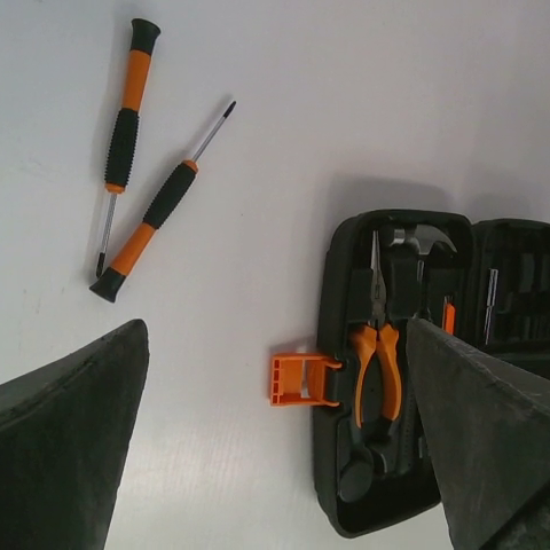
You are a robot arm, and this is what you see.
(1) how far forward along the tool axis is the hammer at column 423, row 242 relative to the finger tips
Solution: 16.6 centimeters
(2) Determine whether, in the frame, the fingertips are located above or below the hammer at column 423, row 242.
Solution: below
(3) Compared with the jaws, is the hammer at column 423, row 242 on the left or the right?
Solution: right
